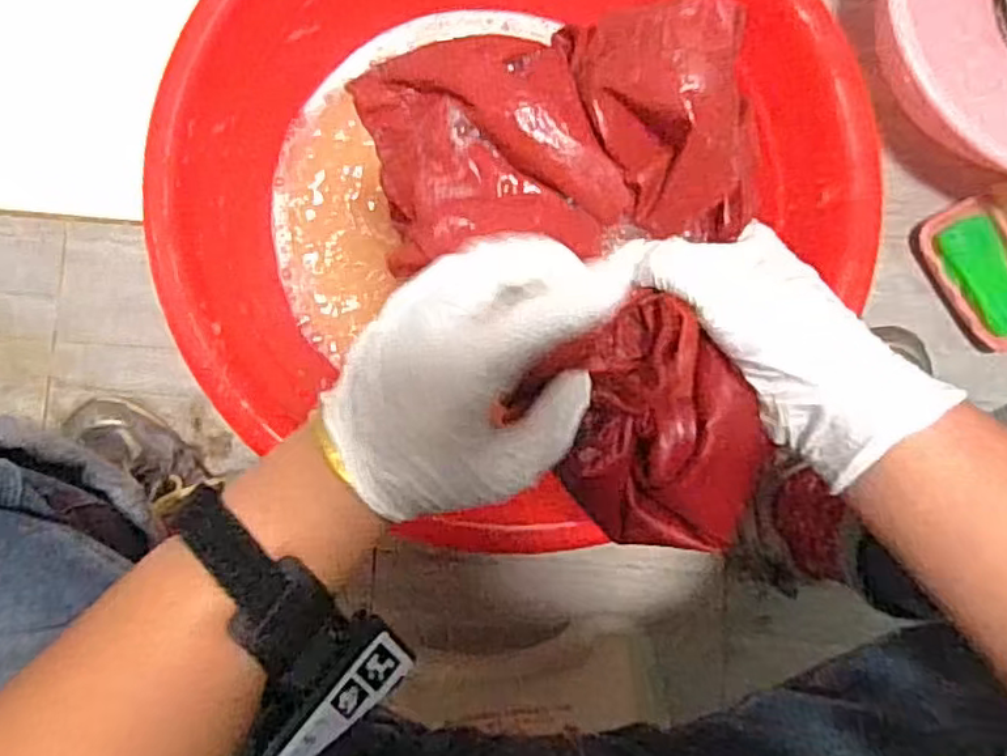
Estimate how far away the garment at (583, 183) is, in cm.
33.9
